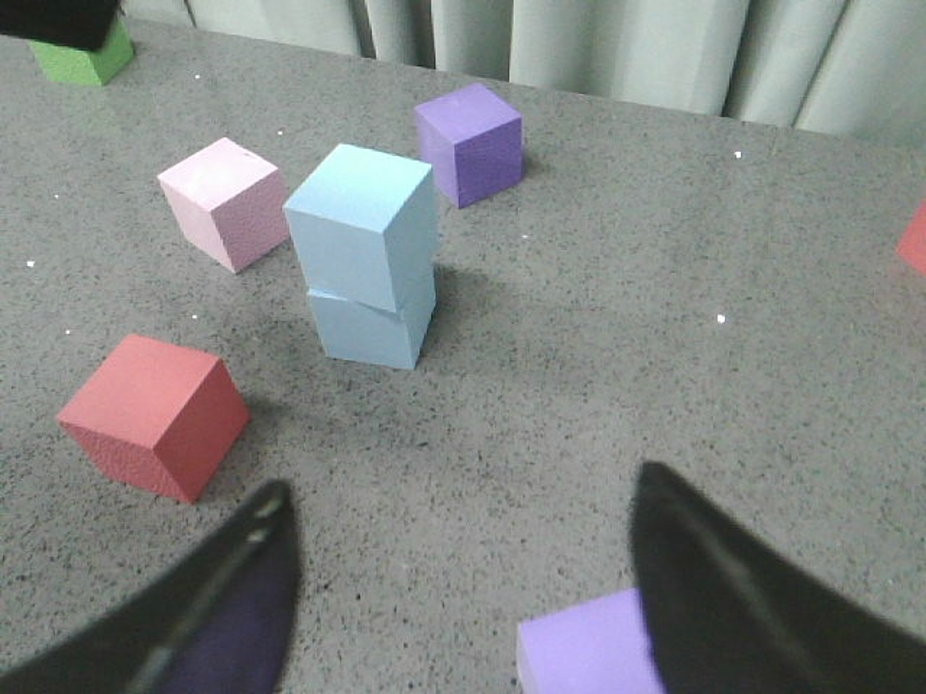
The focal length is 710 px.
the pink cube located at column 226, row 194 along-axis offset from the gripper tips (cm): 38.4
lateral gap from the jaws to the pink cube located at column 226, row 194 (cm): 16.2 to the left
